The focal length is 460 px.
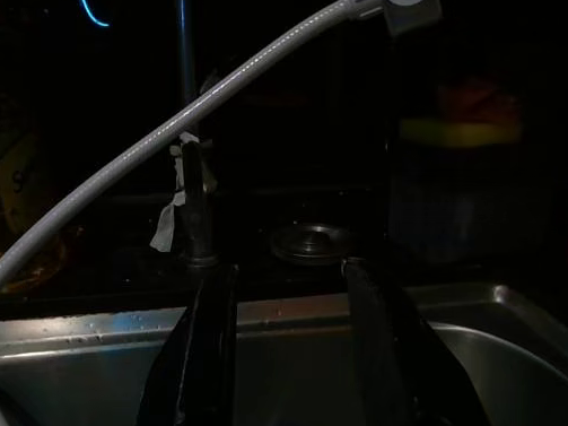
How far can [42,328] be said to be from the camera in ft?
1.110

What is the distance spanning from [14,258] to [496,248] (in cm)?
36.7

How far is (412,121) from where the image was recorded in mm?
402

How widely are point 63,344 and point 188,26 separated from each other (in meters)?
0.256

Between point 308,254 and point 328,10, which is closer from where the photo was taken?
point 328,10

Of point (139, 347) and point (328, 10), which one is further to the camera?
point (139, 347)

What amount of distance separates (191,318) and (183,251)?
0.320 metres

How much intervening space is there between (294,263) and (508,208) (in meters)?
0.186

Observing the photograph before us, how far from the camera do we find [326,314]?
0.364 metres

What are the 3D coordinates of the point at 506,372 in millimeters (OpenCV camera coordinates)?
(161, 116, 338)

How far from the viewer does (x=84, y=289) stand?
1.207ft

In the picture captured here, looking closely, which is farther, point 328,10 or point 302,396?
point 302,396

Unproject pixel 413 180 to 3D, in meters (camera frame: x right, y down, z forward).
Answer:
(0.111, -0.029, 0.400)

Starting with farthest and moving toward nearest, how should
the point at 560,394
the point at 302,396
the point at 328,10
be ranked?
the point at 302,396 > the point at 560,394 > the point at 328,10

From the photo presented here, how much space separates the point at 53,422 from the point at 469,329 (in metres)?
0.326

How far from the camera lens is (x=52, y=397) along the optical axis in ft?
1.086

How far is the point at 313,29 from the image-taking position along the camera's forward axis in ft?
0.818

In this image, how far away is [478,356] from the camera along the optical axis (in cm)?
35.1

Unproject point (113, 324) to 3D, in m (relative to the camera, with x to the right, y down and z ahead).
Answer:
(-0.134, 0.087, 0.347)

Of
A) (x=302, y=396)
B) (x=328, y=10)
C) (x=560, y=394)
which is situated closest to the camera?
(x=328, y=10)

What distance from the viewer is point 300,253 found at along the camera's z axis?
15.89 inches

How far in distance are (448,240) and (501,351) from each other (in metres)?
0.097

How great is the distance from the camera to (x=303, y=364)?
359 mm
